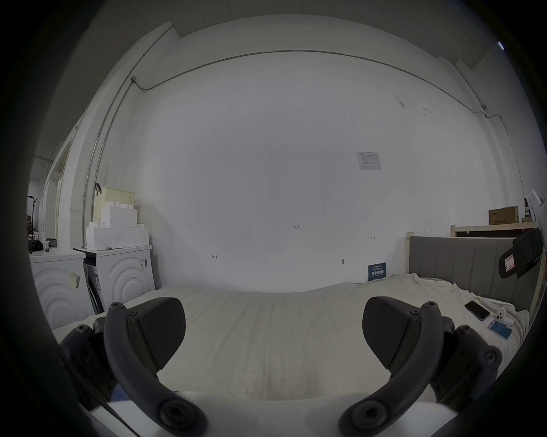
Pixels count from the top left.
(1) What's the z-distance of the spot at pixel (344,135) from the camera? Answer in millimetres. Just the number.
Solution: 1189
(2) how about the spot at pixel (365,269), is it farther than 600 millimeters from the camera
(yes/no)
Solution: Yes
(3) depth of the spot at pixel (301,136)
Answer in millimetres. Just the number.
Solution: 1212
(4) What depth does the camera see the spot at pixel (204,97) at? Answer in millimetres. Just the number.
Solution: 1316
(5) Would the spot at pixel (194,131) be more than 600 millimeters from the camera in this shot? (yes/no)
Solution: Yes
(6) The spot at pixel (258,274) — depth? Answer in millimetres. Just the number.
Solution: 1165
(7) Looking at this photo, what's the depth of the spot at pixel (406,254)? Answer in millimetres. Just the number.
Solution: 1043
